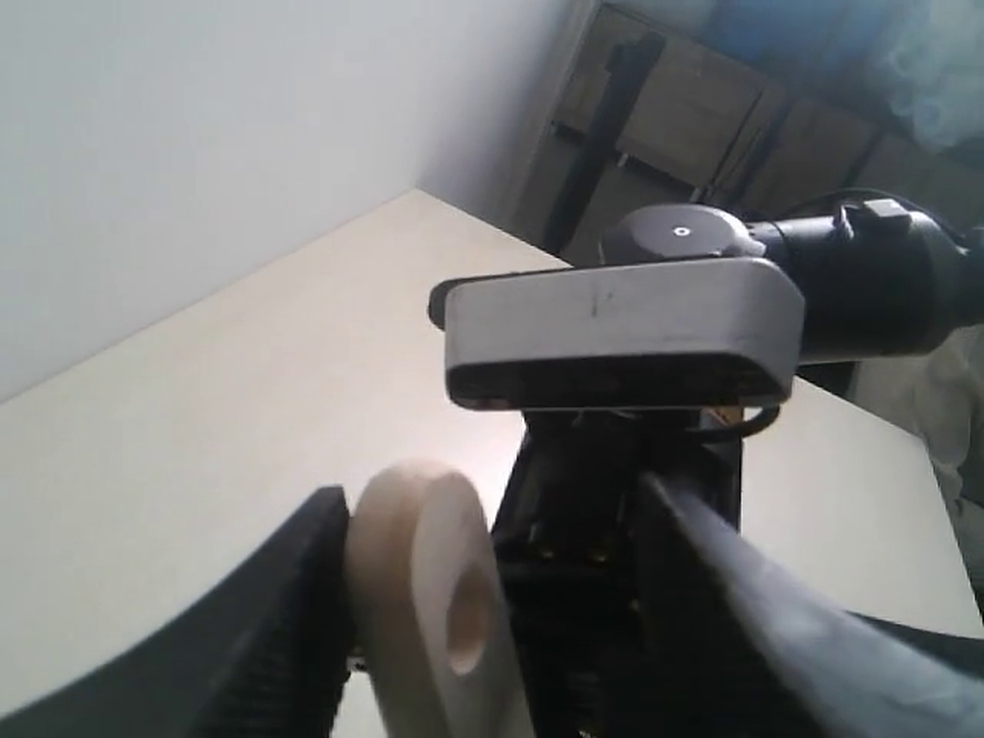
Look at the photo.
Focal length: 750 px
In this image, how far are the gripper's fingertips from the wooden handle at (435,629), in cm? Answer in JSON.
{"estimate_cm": 2}

